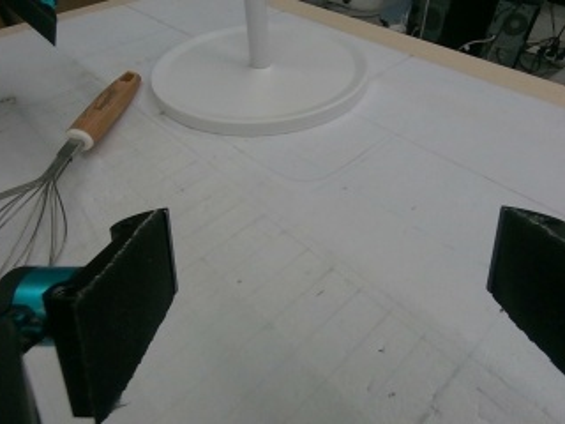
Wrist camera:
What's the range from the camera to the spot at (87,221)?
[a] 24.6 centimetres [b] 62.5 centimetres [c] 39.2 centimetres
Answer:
[a]
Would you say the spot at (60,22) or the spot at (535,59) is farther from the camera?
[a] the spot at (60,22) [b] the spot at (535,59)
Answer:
[b]
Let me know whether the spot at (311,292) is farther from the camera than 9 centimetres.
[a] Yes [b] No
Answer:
[a]
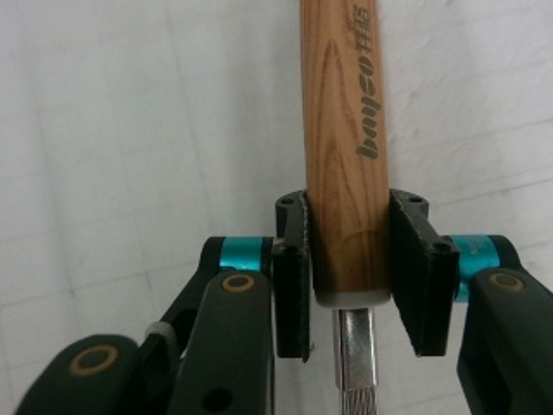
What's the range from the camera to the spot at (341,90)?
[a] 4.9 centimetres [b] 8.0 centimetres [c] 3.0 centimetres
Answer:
[b]
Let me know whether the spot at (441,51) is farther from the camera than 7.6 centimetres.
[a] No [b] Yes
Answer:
[b]
